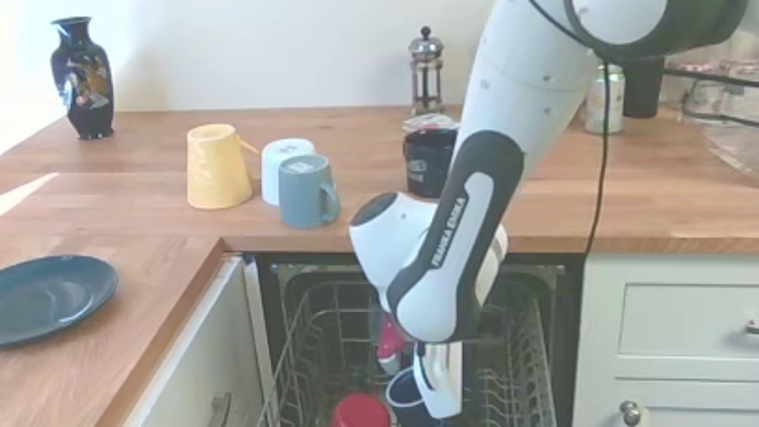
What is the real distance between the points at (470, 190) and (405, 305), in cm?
15.0
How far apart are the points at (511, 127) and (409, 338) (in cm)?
34.1
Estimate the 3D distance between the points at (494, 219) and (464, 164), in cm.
6.1
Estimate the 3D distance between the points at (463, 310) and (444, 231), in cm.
9.0
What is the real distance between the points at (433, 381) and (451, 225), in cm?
23.9
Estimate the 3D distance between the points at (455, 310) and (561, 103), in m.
0.231
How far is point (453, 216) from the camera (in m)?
0.711
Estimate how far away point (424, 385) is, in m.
0.866
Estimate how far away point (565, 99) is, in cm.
67.2
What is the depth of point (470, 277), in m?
0.732
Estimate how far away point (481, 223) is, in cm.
70.5
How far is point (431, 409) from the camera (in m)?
0.875
